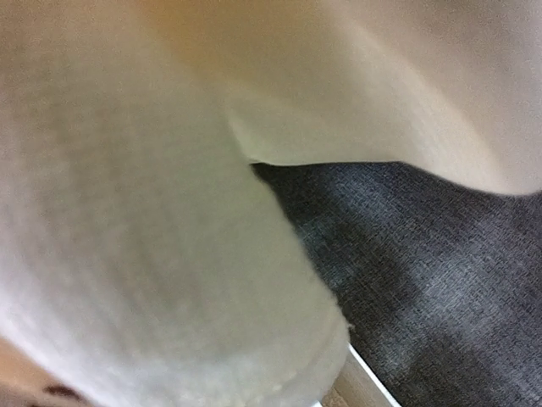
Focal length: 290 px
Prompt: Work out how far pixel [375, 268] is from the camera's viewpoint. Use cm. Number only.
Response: 13.9

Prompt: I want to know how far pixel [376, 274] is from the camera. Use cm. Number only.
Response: 13.7

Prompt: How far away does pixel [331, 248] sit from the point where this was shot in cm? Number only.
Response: 15.8

